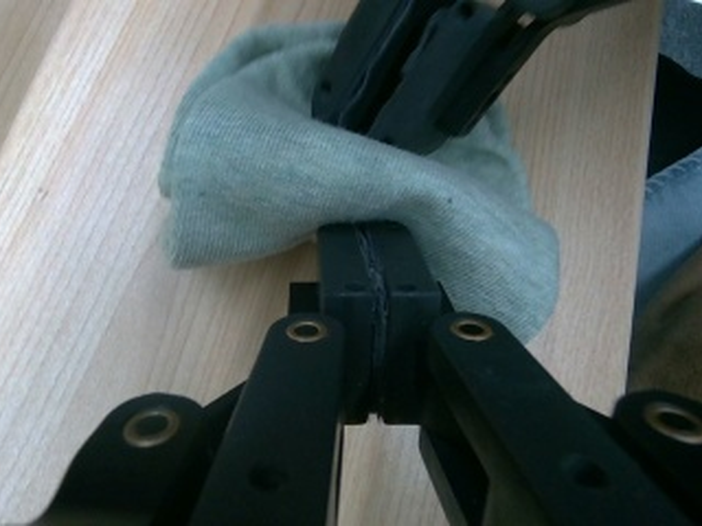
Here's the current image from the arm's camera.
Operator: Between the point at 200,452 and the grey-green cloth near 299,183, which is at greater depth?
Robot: grey-green cloth near 299,183
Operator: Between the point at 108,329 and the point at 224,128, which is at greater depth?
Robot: point at 108,329
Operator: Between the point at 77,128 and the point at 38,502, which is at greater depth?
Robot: point at 77,128
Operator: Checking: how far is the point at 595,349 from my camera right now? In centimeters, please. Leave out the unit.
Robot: 12.6
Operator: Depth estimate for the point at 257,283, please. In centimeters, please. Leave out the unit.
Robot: 12.1
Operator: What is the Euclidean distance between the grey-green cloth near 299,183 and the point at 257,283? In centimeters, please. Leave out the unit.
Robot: 5.2
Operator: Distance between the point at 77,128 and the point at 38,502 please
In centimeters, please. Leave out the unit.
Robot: 9.5
